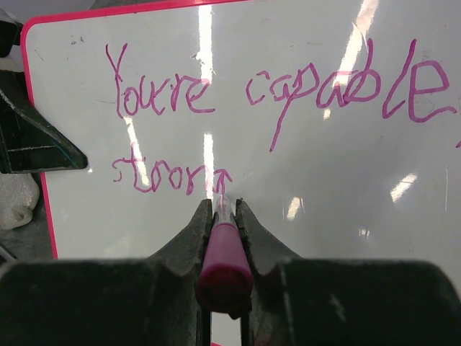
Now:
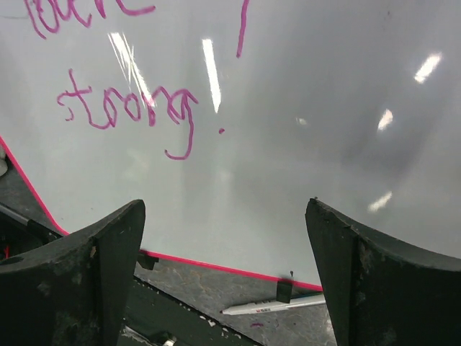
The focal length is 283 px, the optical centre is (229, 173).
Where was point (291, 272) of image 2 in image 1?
out of view
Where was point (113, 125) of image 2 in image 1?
[154, 190]
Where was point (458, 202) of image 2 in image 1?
hidden
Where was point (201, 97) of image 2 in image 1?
[235, 177]
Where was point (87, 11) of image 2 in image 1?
[162, 105]
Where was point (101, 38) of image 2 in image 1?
[167, 124]
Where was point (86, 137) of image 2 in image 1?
[126, 197]
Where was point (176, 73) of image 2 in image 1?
[219, 156]
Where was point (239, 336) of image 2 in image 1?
out of view
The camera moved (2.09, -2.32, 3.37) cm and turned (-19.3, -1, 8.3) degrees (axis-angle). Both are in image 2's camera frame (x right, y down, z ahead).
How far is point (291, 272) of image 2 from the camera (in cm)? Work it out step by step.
Match in image 1: out of view, so can't triangulate
Estimated depth ≈ 24.3 cm
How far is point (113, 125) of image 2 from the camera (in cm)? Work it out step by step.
Match in image 1: (154, 190)
Lens distortion: small
Corrected for the turn = (154, 190) rotated by (19.3, 1, -8.3) degrees = (153, 104)
Parallax in x = 153 - 113 = 40 px
Pixels from centre = 153 - 229 = -76 px
Depth = (focal length · move right - pixels from centre · move ahead) / parallax = (283 · 2.09 - (-76) · 3.37) / 40 = (591.47 - (-256.12)) / 40 = 847.59 / 40 = 21.2 cm
